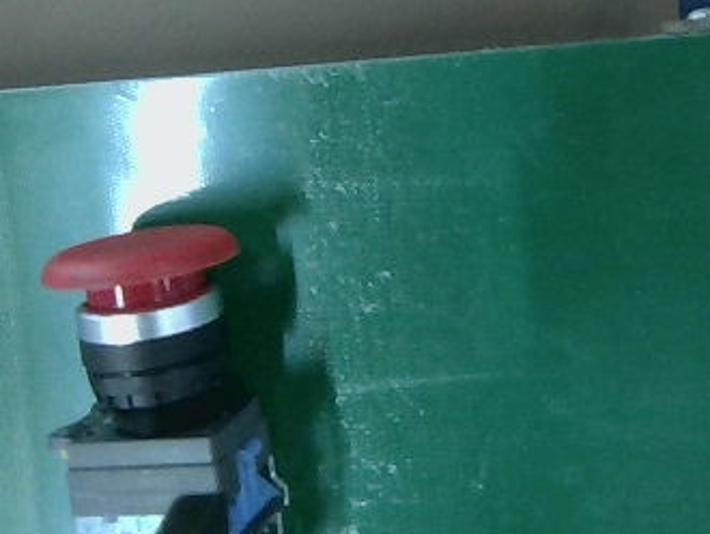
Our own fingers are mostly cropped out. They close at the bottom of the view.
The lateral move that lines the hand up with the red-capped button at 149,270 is 7.5 centimeters left.
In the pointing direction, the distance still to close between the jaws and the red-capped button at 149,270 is 5.1 centimeters.
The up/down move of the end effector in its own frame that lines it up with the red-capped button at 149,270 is 2.8 centimeters up.
